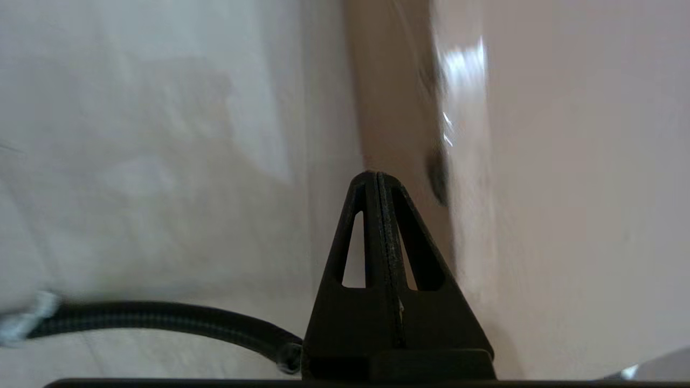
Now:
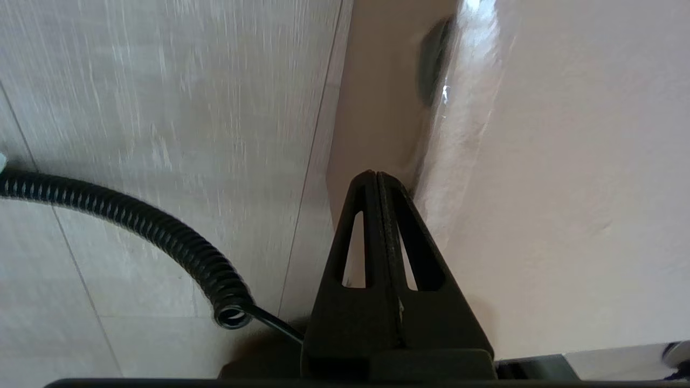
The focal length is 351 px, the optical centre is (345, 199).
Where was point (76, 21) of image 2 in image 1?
[92, 162]
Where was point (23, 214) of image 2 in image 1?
[57, 347]
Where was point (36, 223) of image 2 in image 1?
[70, 353]
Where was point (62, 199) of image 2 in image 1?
[93, 322]
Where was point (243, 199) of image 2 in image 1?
[260, 285]
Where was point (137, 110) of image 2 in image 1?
[151, 225]
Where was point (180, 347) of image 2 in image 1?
out of view
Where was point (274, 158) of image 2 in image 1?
[280, 239]
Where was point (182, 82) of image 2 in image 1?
[186, 191]
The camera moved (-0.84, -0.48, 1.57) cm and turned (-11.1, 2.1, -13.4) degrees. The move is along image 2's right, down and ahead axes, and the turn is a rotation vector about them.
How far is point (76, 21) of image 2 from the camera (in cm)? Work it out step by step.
Match in image 1: (92, 162)
Lens distortion: small
Corrected for the turn = (92, 162) rotated by (11.1, -2.1, 13.4) degrees = (82, 24)
Shift in x = 82 - 76 = 6 px, too small to triangulate
Depth by eye ~ 20.0 cm
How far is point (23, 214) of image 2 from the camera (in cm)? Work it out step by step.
Match in image 1: (57, 347)
Lens distortion: small
Corrected for the turn = (57, 347) rotated by (11.1, -2.1, 13.4) degrees = (29, 206)
Shift in y = 206 - 214 = -8 px, too small to triangulate
Depth by eye ~ 27.1 cm
